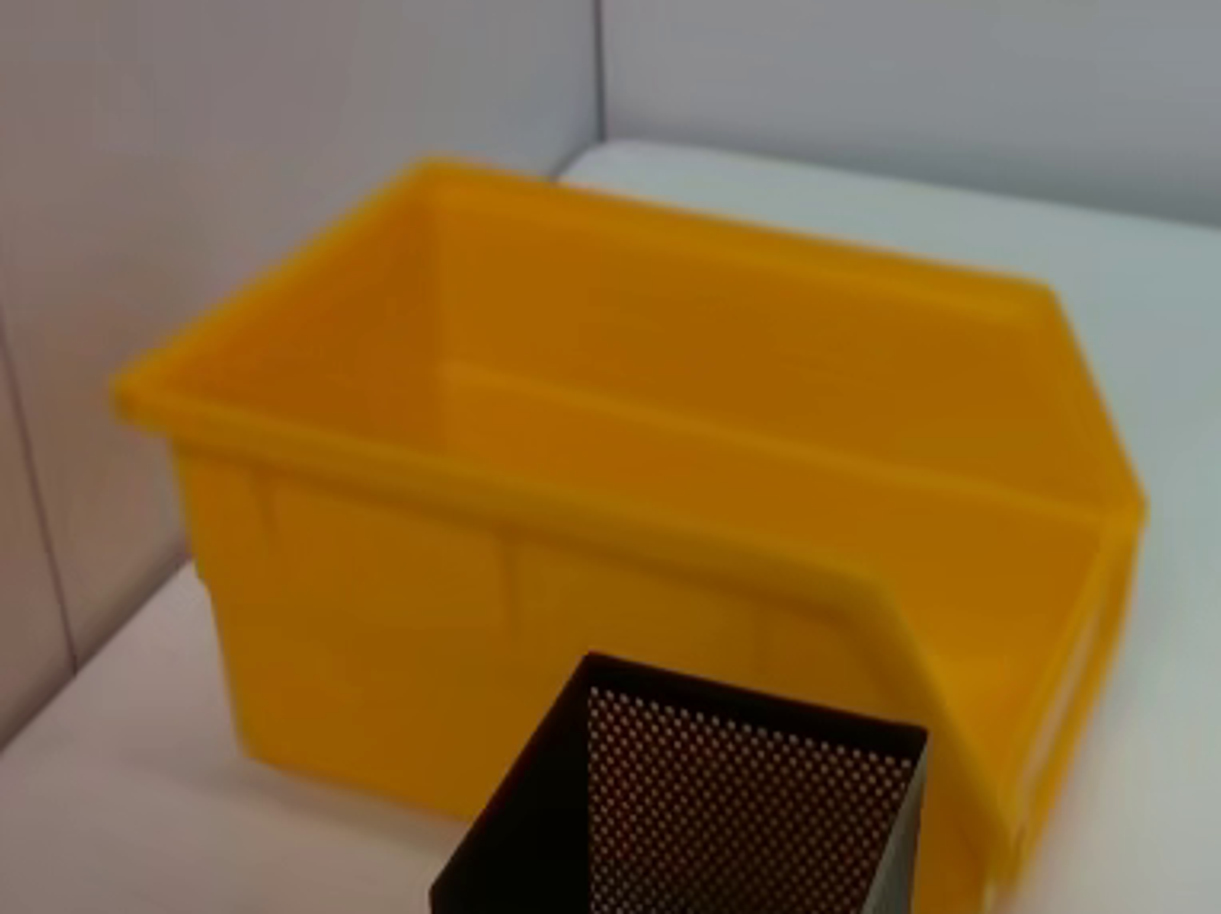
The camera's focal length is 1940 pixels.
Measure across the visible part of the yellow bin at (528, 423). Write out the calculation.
True size ~ 25.2 cm
Edges: (130, 418), (1118, 629)
Size in the image = sqrt((1118 - 130)**2 + (629 - 418)**2) = 1010 px
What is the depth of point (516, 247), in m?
0.542
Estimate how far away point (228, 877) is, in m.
0.483
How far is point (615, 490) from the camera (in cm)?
56.7
